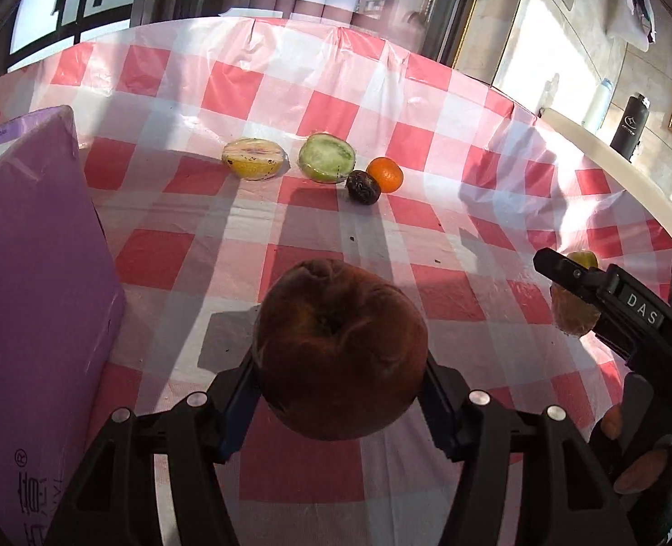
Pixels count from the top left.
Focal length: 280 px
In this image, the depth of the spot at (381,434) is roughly 12.2 centimetres.
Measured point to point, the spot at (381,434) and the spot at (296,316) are 8.5 centimetres apart.
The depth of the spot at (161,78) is 19.6 centimetres.
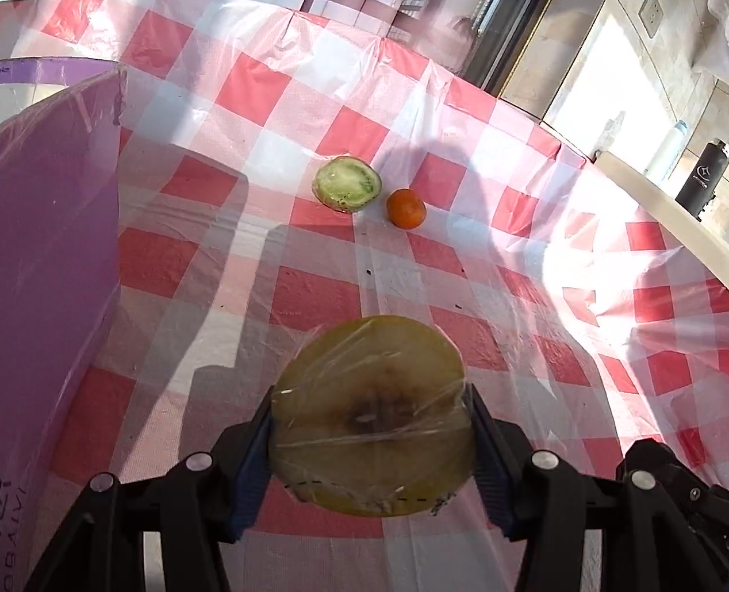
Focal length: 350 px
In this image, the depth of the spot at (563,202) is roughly 39.5 centimetres.
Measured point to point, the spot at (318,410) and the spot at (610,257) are 46.8 centimetres apart.
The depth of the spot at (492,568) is 12.1 centimetres.
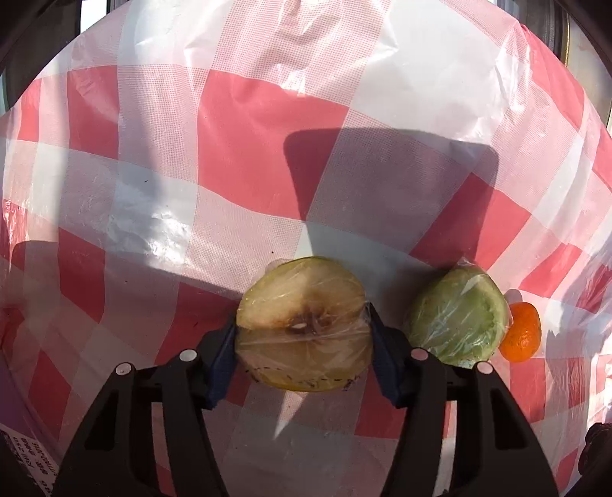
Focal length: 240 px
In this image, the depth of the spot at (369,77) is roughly 6.1 centimetres.
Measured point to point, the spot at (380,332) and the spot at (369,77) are 9.6 centimetres apart.
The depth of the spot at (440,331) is 9.7 centimetres.
